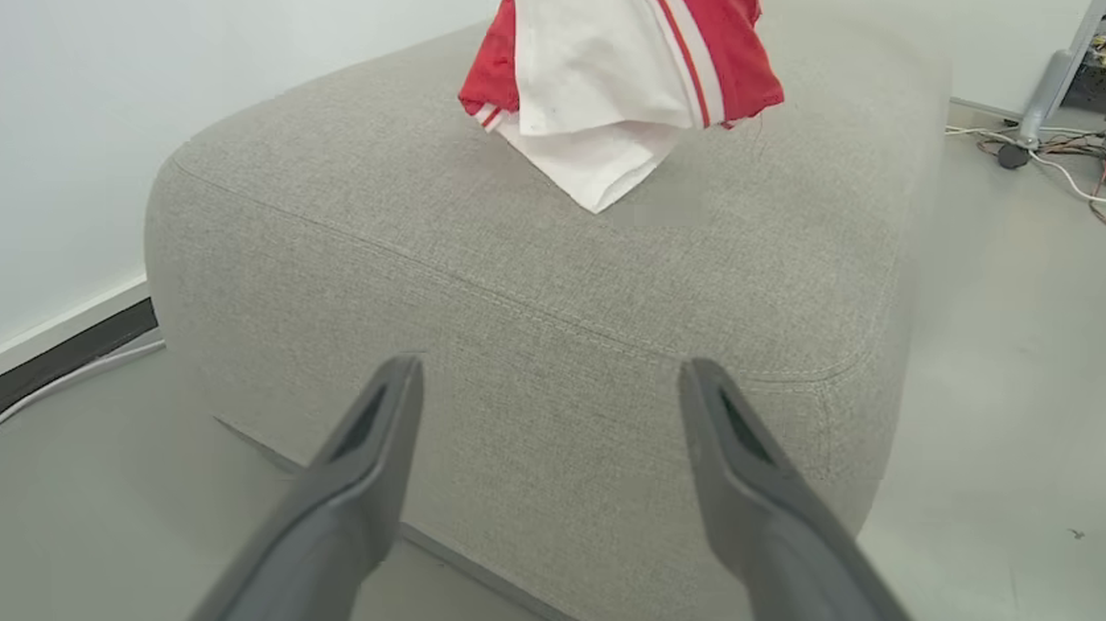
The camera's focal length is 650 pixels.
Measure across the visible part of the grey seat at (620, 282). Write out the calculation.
Real span ~ 50.0 cm
Endpoints: (218, 121), (901, 395)
Apparent span = sqrt((901 - 218)**2 + (395 - 121)**2) = 736 px
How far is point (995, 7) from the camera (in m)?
1.390
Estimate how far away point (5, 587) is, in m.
0.517
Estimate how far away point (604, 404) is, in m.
0.334
